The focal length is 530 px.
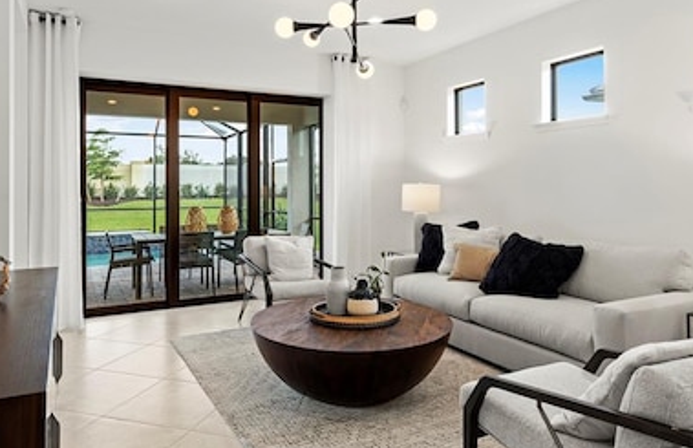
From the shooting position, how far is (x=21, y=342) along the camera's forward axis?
162 centimetres

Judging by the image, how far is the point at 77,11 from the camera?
431 cm

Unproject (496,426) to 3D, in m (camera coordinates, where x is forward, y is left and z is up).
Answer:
(2.07, -0.57, -0.76)

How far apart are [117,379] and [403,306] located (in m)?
1.91

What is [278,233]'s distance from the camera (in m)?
5.87

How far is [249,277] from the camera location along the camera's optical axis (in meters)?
4.82

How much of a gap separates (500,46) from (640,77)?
1488 millimetres

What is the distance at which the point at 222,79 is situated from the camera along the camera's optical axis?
208 inches

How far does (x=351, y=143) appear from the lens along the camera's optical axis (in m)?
5.95

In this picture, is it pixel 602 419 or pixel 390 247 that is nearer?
pixel 602 419

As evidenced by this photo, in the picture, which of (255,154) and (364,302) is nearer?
(364,302)

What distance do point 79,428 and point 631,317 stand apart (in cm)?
291

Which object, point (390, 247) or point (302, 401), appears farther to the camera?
point (390, 247)

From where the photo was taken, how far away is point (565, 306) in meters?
3.50

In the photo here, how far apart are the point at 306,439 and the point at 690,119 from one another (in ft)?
10.3

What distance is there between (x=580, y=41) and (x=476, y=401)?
3.29 meters

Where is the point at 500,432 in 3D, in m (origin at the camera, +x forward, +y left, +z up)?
(2.05, -0.57, -0.78)

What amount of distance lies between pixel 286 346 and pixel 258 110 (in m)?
3.55

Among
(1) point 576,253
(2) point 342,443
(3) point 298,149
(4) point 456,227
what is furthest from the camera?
(3) point 298,149

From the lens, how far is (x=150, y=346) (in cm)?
410

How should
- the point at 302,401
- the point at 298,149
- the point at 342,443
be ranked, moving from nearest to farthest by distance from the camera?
1. the point at 342,443
2. the point at 302,401
3. the point at 298,149

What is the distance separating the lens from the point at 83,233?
4938 millimetres

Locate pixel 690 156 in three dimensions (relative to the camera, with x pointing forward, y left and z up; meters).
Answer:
(3.51, -2.26, 0.45)
